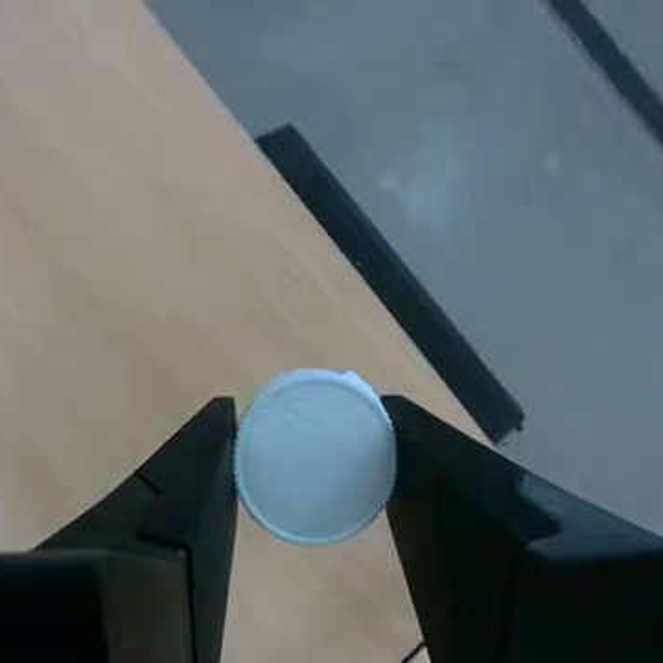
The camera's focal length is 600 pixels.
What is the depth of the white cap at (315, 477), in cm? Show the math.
Physical size ~ 2.7 cm
Endpoints: (315, 369), (315, 544)
Size in pixels = 544 - 369 = 175 px
Depth = focal length * physical size / size in pixels = 600 * 2.7 / 175 = 9.3 cm
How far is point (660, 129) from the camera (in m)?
1.336
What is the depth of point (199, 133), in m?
0.180
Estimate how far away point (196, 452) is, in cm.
8.2
